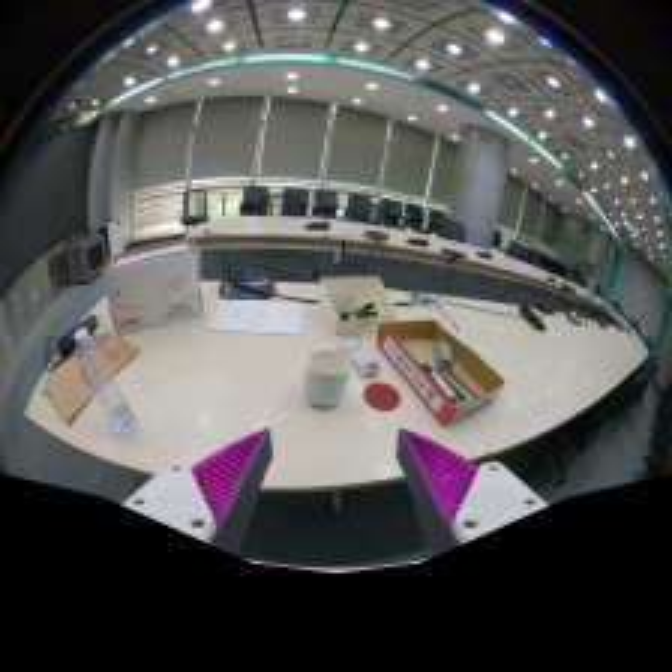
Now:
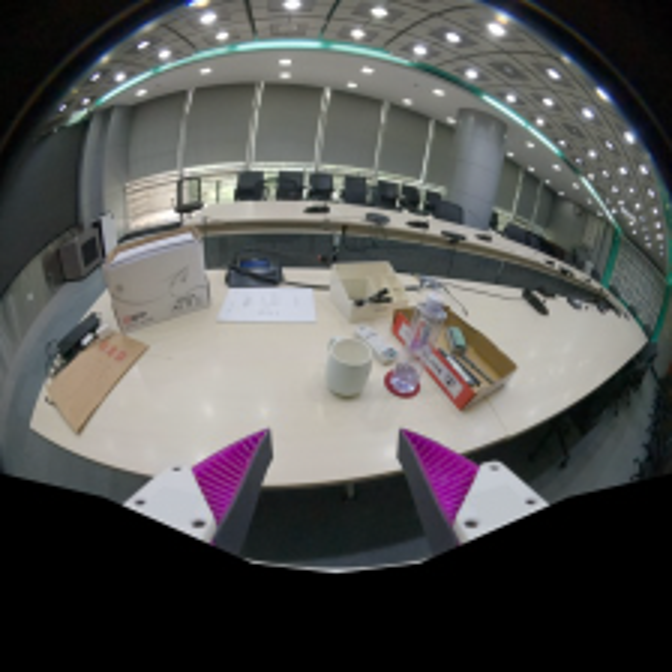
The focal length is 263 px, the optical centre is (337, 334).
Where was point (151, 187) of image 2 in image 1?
[159, 196]
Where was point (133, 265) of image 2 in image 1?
[130, 271]
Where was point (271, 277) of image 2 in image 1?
[263, 290]
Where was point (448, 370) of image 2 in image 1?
[430, 385]
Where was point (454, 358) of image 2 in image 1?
[439, 373]
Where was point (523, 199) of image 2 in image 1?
[526, 217]
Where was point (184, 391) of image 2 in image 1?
[169, 393]
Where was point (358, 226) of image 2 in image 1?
[357, 243]
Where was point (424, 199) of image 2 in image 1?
[427, 217]
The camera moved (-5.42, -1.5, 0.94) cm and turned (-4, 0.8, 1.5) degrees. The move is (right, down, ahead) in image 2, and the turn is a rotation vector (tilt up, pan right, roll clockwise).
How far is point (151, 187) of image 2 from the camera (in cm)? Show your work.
Match in image 1: (159, 196)
Lens distortion: too large to triangulate
Estimated depth ≈ 347.5 cm
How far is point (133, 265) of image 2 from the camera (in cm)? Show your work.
Match in image 1: (130, 271)
Lens distortion: too large to triangulate
Estimated depth ≈ 51.8 cm
